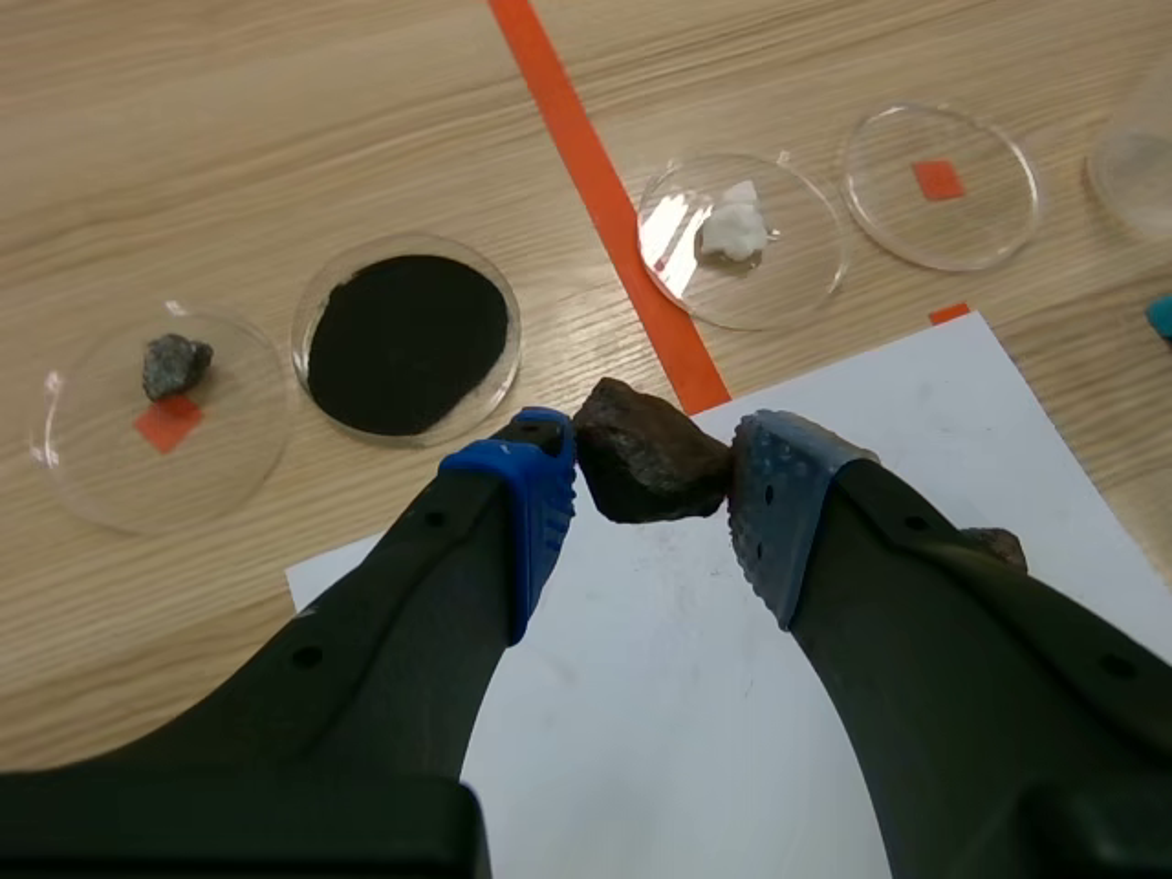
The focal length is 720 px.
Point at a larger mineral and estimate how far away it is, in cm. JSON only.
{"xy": [652, 467], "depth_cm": 14.1}
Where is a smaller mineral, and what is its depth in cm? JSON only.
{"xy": [176, 361], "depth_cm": 26.2}
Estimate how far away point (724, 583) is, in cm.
26.2
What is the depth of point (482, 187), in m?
0.316
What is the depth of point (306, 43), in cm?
34.1
